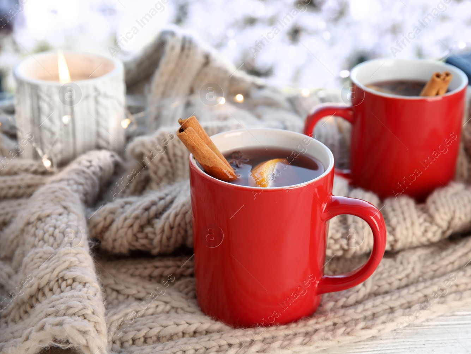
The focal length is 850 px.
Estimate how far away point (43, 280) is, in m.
0.48
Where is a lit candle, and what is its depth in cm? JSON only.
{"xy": [69, 105], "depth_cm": 59.2}
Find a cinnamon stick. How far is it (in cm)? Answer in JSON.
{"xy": [204, 150], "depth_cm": 46.0}
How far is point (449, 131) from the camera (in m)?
0.59
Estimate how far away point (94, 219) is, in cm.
53.9
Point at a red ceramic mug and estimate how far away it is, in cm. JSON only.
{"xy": [269, 237], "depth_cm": 46.2}
